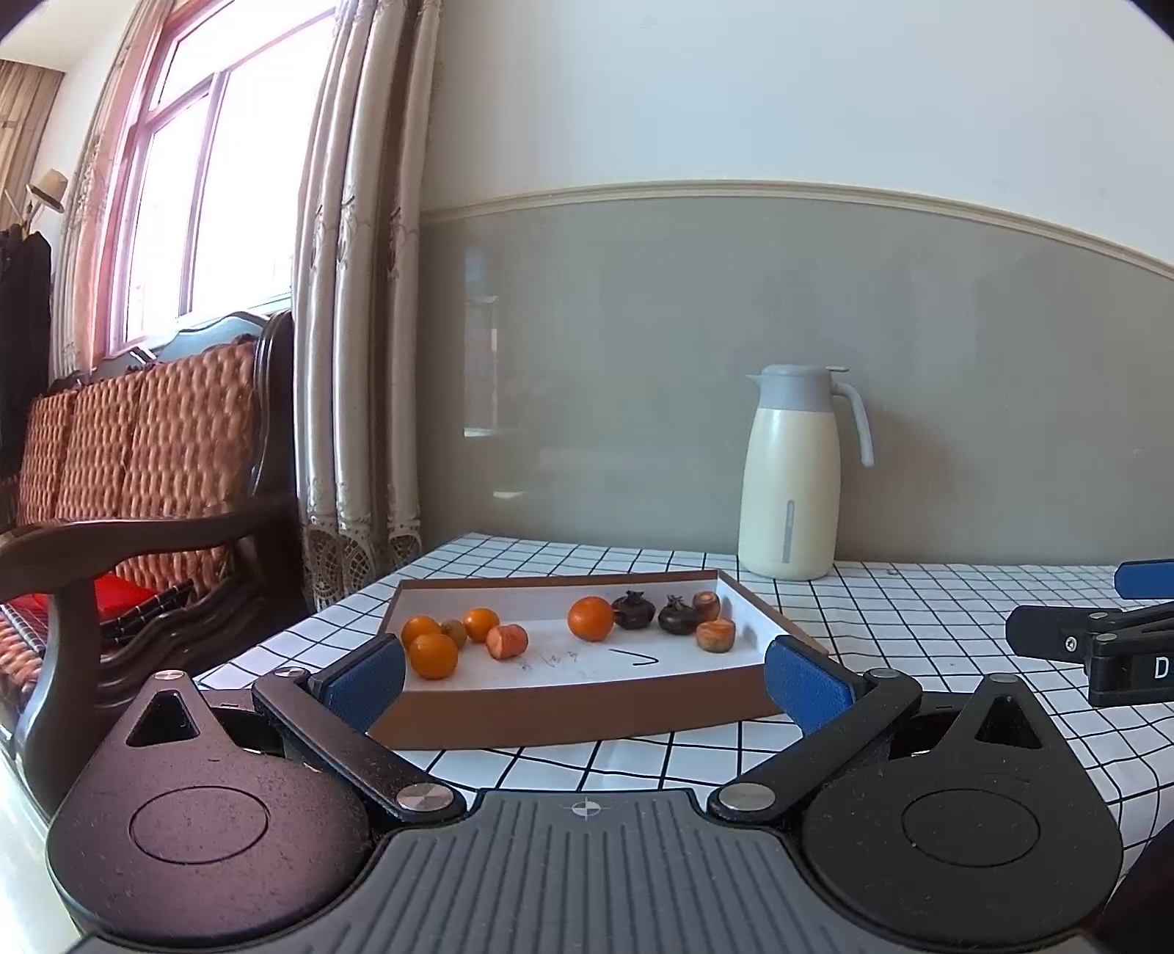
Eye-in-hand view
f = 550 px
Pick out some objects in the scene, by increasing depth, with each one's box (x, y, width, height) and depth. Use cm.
brown and white tray: [370, 570, 454, 179], 33.9 cm
orange fruit: [407, 632, 52, 48], 41.2 cm
orange fruit: [399, 615, 42, 34], 44.2 cm
brown round fruit: [440, 619, 28, 30], 47.1 cm
brown round fruit: [695, 619, 41, 34], 47.6 cm
orange fruit: [462, 608, 38, 36], 48.4 cm
orange fruit: [567, 596, 47, 45], 49.2 cm
brown round fruit: [657, 595, 44, 41], 51.5 cm
brown round fruit: [611, 591, 46, 39], 52.6 cm
cream thermos jug: [738, 365, 136, 215], 65.4 cm
beige curtain: [294, 0, 146, 607], 75.6 cm

